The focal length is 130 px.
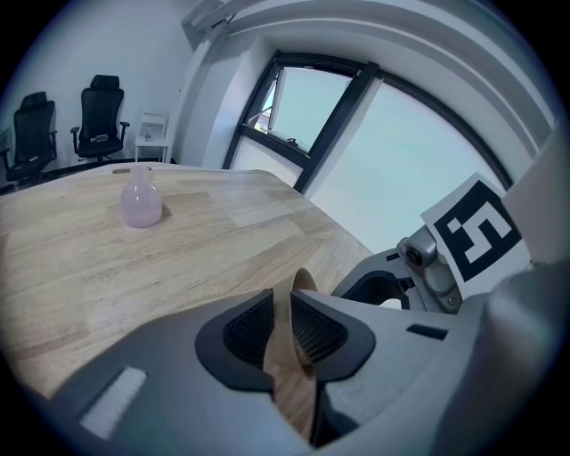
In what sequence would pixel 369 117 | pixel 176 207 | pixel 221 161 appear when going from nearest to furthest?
pixel 176 207
pixel 369 117
pixel 221 161

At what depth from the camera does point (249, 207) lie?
0.384 m

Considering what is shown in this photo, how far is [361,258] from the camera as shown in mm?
479

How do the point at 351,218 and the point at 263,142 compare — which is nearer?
the point at 351,218

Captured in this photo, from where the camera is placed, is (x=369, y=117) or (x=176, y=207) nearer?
(x=176, y=207)

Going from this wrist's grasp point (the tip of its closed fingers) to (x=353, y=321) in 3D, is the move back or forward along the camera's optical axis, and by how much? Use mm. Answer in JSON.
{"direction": "back", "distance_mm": 56}

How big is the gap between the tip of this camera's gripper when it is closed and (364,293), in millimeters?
88

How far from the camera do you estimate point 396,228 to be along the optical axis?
776mm

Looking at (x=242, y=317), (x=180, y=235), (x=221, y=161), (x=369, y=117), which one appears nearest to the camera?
(x=242, y=317)

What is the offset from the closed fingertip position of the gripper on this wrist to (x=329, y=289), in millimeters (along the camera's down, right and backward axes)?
(92, 92, -165)

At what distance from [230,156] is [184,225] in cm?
144.1

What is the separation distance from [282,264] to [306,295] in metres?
0.183

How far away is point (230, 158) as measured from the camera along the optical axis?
4.516ft

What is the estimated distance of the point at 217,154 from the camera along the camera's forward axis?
1257mm

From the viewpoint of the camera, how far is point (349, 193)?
905mm

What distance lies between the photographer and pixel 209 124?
1.030 m

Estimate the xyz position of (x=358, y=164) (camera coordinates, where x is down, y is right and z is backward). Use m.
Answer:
(-0.423, 0.516, -0.823)

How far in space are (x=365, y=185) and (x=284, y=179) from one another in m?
0.650

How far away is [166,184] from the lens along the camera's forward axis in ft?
0.911

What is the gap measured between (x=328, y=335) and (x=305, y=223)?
435mm

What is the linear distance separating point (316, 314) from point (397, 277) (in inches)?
3.64

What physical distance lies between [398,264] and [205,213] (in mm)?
343

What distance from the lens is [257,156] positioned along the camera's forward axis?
1.232m

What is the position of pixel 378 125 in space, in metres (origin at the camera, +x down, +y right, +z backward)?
(-0.676, 0.634, -0.676)

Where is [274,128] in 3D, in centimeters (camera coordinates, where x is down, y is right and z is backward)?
(-111.6, -11.0, -136.4)

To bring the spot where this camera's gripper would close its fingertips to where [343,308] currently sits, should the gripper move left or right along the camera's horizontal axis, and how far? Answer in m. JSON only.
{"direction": "right", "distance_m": 0.026}

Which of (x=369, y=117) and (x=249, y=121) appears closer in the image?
(x=369, y=117)
